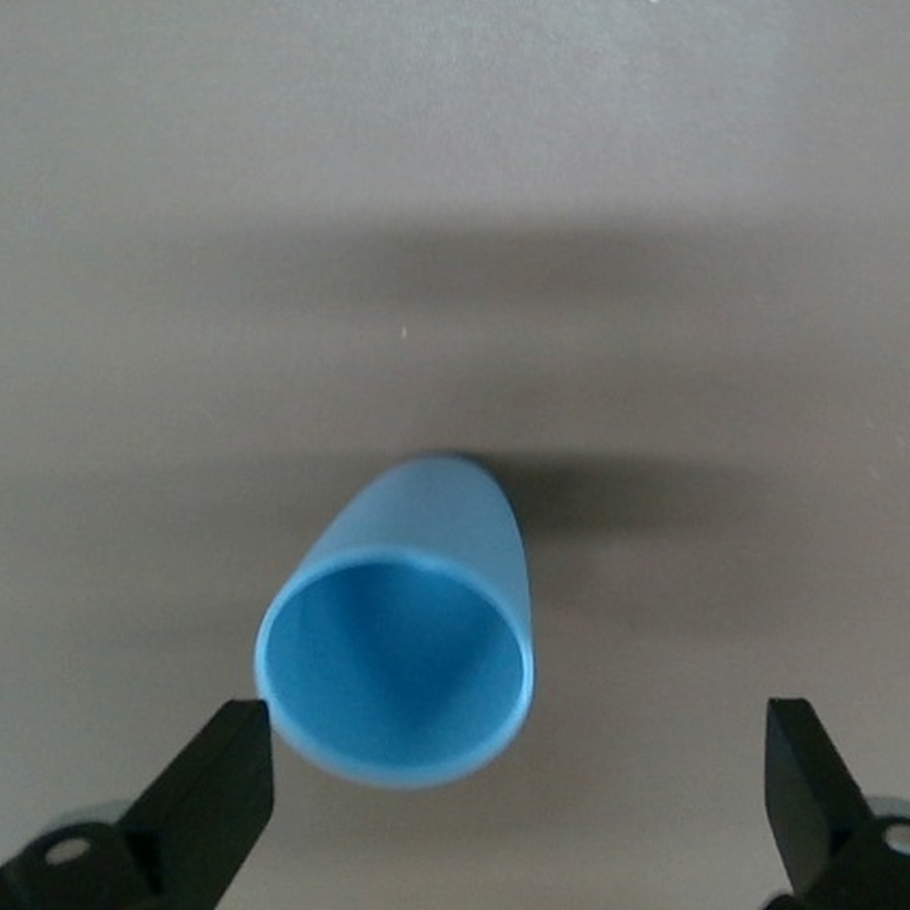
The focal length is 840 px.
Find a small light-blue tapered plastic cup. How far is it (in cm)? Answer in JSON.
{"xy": [391, 648], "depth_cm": 30.5}
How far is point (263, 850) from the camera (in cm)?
39.3
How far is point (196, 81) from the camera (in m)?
0.287
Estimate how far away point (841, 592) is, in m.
0.358
